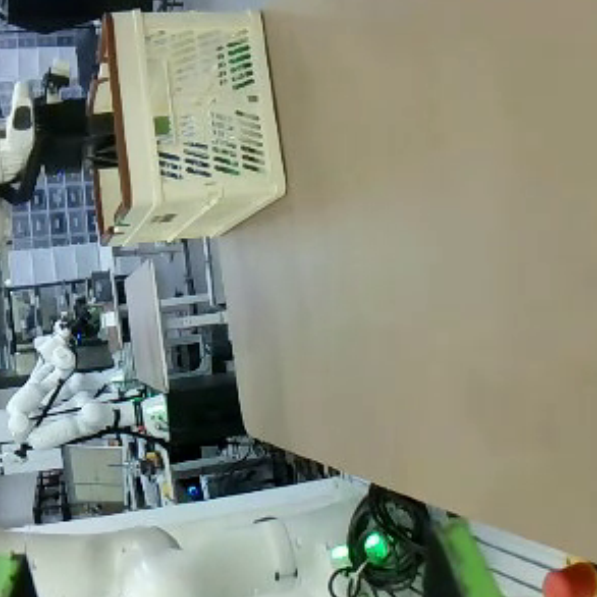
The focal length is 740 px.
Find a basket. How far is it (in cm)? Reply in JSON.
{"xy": [194, 135], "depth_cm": 88.5}
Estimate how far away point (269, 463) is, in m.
3.501
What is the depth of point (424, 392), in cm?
63.2
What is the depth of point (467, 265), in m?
0.542
